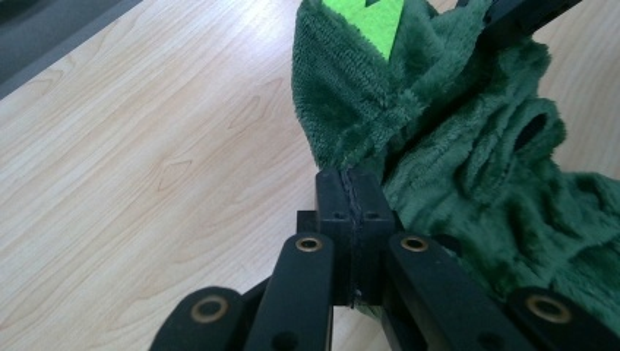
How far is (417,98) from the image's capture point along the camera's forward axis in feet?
0.320

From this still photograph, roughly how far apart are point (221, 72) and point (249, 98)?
0.132ft

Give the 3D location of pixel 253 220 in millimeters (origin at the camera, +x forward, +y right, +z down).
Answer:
(213, -37, 30)

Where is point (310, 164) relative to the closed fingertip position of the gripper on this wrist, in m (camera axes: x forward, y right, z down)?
(0.114, -0.009, -0.014)

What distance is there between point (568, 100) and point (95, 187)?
13.97 inches

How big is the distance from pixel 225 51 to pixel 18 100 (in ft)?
0.615

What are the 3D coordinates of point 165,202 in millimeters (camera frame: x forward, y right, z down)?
(223, -101, 20)

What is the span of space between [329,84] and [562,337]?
87 millimetres

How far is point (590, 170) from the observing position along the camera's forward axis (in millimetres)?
207

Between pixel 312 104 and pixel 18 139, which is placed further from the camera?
pixel 18 139

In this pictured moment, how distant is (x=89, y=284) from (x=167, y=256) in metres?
0.052

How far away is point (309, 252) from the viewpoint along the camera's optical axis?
0.232 ft

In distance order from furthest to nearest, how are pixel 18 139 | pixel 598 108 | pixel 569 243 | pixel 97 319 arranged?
pixel 18 139 > pixel 598 108 > pixel 97 319 > pixel 569 243

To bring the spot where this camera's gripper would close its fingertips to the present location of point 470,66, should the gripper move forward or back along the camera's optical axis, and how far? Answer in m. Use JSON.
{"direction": "forward", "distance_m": 0.028}

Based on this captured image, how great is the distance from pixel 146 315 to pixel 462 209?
196mm

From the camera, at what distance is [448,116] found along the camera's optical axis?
147mm

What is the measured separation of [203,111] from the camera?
25.4 centimetres

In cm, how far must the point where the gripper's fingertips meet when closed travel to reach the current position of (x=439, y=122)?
6.9

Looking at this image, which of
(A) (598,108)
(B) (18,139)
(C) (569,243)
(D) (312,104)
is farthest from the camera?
(B) (18,139)

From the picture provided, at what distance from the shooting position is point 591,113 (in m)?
0.225

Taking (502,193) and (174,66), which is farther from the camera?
(174,66)

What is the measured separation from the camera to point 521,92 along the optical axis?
14.9 centimetres

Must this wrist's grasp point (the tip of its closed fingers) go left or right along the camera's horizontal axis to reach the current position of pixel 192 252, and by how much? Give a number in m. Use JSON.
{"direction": "left", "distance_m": 0.087}

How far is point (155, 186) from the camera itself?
0.229 metres

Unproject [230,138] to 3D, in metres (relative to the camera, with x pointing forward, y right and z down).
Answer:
(0.241, -0.059, -0.028)

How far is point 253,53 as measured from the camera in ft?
0.908
